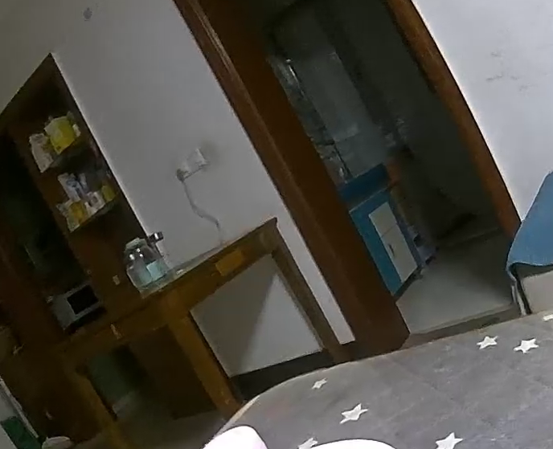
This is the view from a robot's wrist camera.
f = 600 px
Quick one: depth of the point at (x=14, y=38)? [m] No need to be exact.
3.14m
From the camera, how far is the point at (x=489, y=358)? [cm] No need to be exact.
49cm
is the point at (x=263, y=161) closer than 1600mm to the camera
No
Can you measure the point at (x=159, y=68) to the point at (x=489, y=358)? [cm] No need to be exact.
249cm
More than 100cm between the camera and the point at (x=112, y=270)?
Yes
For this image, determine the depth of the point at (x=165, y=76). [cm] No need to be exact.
269cm
